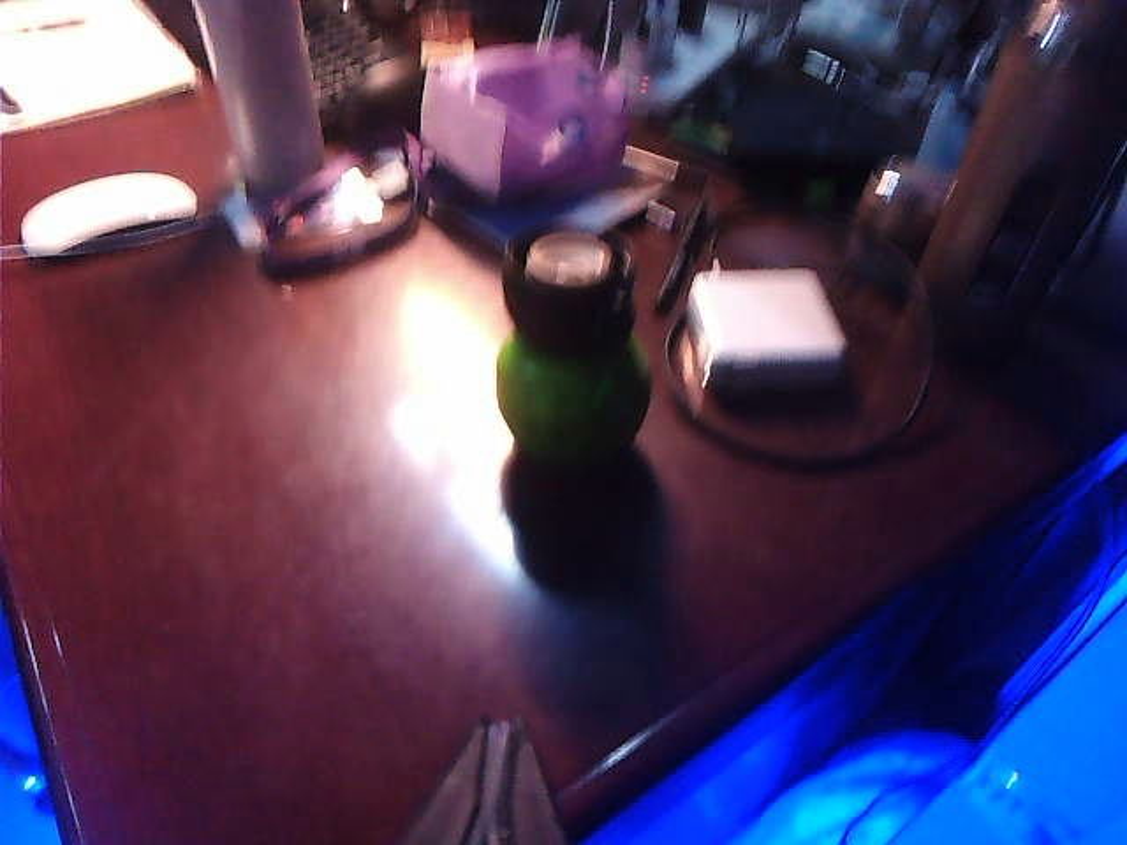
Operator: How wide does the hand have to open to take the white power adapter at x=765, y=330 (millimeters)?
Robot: About 89 mm
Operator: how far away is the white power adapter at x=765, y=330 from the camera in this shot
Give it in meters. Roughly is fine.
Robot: About 0.47 m
